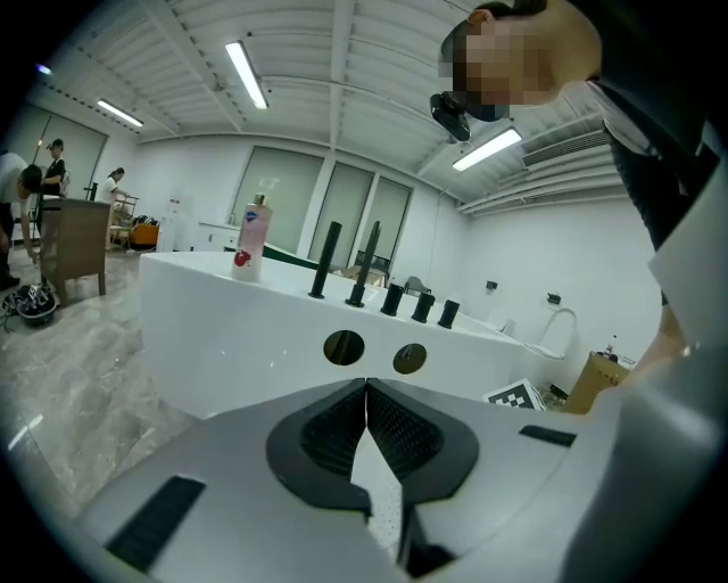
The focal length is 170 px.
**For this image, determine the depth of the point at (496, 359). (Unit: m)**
0.58 meters

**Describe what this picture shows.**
A gripper is in front of a white bathtub with black fittings and a pink bottle on its rim, while a person leans in from the right and others are in the background of a bright room.

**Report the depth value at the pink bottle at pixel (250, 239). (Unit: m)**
0.35 meters

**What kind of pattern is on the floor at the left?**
The floor has a grey and white marbled pattern.

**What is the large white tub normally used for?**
Taking a bath

